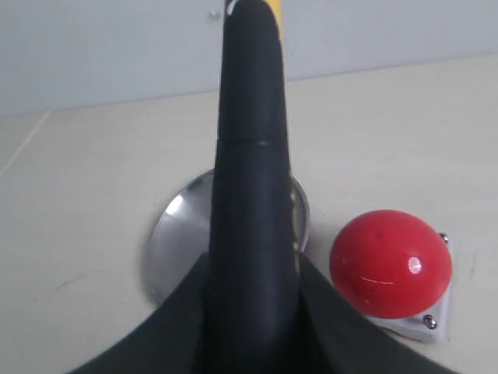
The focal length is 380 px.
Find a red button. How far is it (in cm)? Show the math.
Position in the image: (389, 261)
Opposite edges: (391, 209), (391, 319)
Apparent span = 319 − 209 = 110 px
Actual span ≈ 8.3 cm
Depth = focal length × actual span ÷ apparent span = 380 × 8.3 ÷ 110 = 28.7 cm
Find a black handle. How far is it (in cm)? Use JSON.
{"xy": [250, 202], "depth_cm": 8.7}
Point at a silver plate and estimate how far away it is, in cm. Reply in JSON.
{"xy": [180, 234], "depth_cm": 47.1}
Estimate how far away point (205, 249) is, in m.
0.446
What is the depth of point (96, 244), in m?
0.533
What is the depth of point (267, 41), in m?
0.108
